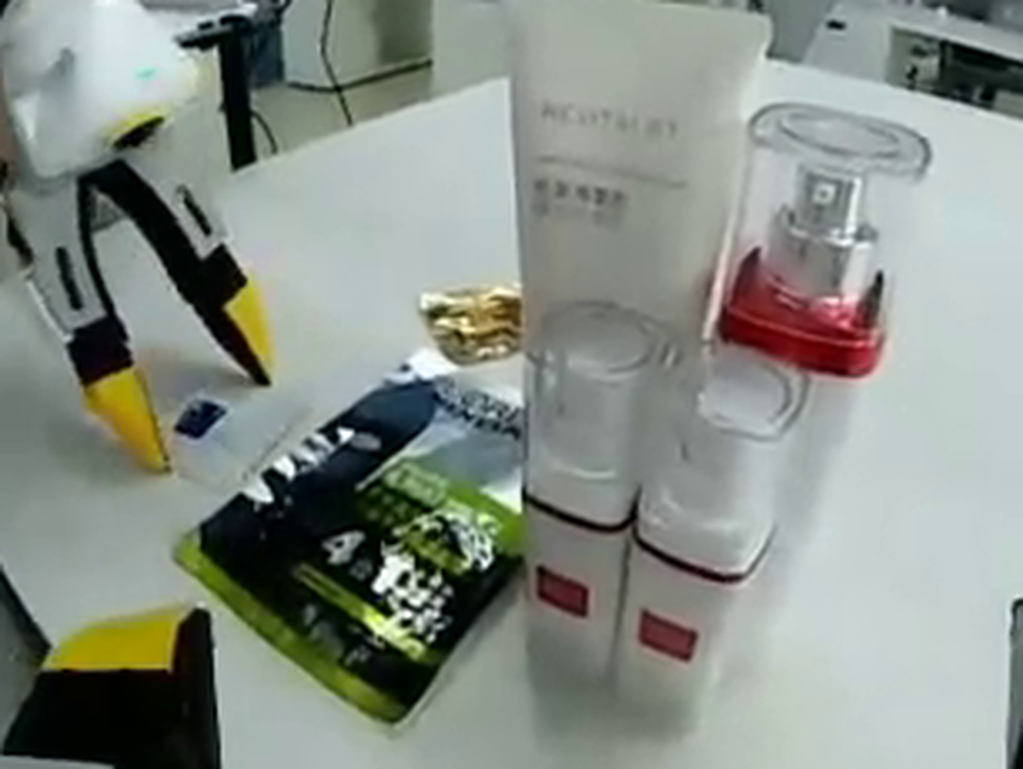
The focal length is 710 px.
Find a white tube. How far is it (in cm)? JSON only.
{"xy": [633, 91], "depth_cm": 14.6}
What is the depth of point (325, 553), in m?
0.229
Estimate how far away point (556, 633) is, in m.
0.184
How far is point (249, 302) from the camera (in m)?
0.300
